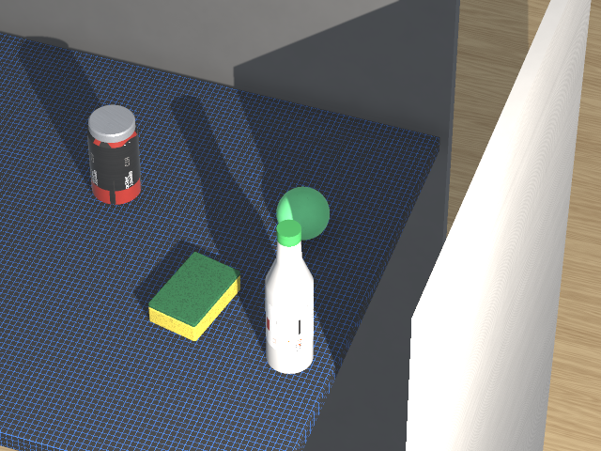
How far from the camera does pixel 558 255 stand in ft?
11.311

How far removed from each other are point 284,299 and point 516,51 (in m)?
1.884

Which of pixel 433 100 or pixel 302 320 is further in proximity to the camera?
pixel 433 100

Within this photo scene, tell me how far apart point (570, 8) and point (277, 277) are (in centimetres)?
49.1

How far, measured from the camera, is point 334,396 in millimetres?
3894

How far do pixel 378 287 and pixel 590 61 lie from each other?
4.068 feet

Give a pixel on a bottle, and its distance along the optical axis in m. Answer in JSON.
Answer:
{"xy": [289, 304], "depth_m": 3.011}

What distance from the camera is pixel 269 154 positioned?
133.35 inches

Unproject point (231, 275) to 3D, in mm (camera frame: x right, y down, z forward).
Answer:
(-90, 65, 3177)

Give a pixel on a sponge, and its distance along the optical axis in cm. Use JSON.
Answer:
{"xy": [194, 296], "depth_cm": 315.1}

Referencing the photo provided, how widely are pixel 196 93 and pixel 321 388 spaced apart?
1.909ft

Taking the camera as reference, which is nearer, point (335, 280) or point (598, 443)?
point (335, 280)

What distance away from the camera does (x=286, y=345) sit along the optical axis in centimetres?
306.4

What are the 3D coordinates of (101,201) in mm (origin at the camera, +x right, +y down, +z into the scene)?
(-269, -32, 3313)

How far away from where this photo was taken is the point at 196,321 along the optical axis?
3120mm

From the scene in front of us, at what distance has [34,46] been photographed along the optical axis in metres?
3.549

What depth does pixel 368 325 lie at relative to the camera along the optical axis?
12.300ft

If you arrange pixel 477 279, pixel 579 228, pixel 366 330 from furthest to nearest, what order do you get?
1. pixel 579 228
2. pixel 366 330
3. pixel 477 279

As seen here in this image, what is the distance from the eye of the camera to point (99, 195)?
330.9 centimetres
